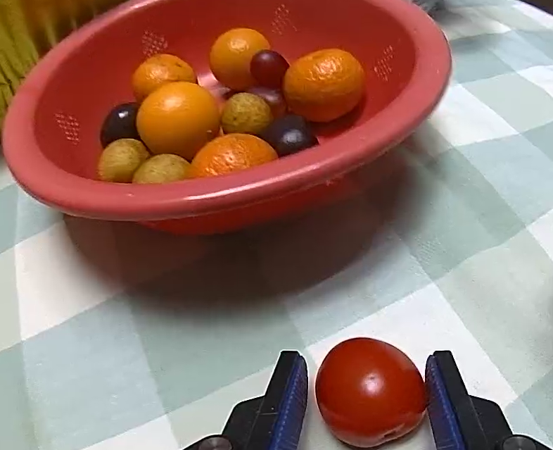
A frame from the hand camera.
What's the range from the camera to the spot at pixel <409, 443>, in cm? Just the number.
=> 11.7
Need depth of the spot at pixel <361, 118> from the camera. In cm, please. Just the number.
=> 20.1
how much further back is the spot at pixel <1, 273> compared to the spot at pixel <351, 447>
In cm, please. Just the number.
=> 5.8
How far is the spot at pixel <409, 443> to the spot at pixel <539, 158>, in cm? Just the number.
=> 15.9
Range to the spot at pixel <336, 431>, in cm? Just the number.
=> 10.8
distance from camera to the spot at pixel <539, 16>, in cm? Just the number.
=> 32.3
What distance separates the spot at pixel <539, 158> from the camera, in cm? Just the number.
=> 19.2
